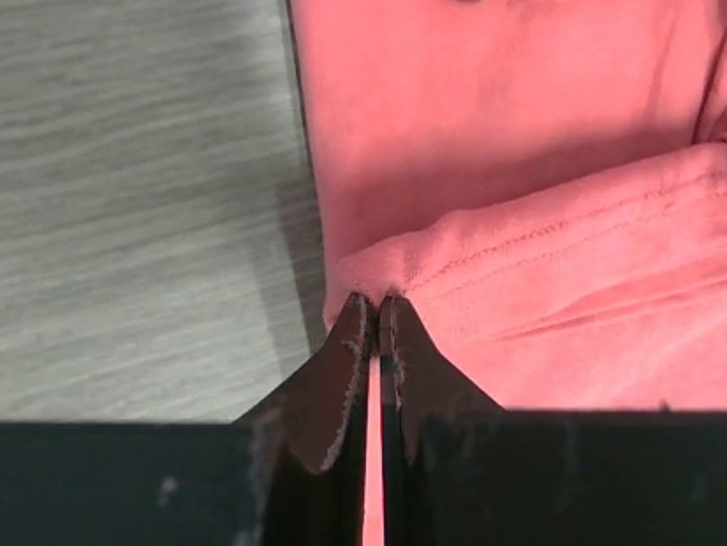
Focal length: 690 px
For my depth test, please say which of the spot at pixel (169, 418) and the spot at pixel (407, 354) is the farther object. Answer: the spot at pixel (169, 418)
What distance is the spot at pixel (298, 423) from the camera at? Answer: 8.3 cm
Let me know the depth of the spot at pixel (29, 147). Answer: 15.3 cm
